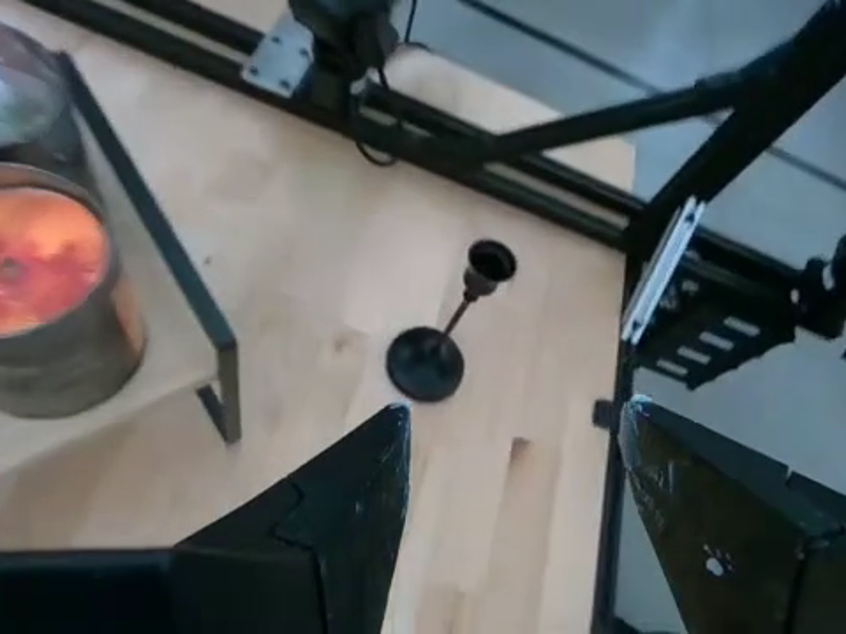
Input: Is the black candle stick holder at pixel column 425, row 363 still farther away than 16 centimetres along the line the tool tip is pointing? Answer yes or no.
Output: Yes
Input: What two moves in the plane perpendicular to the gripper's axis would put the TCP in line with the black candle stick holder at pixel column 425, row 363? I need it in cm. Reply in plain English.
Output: It's 4.0 centimetres left and 14.3 centimetres down.
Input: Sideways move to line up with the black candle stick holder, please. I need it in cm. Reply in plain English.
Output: Close to 4.0 centimetres left.
